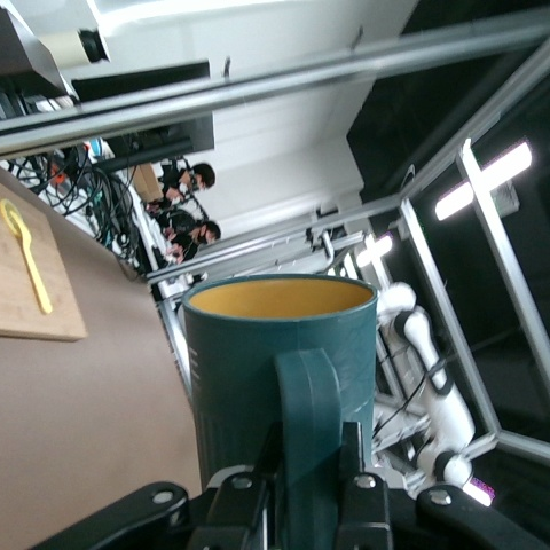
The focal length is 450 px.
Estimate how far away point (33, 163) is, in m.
0.845
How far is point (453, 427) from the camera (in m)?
1.265
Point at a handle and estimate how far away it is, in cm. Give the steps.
Position in the image: (307, 375)
Edge pixels: (285, 451), (339, 448)
Apparent size = √((339 − 285)² + (451 − 448)²) = 54 px
True size ≈ 1.6 cm
Distance from the camera = focal length × true size ÷ apparent size = 450 × 1.6 ÷ 54 = 13.3 cm
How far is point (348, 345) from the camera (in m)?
0.148
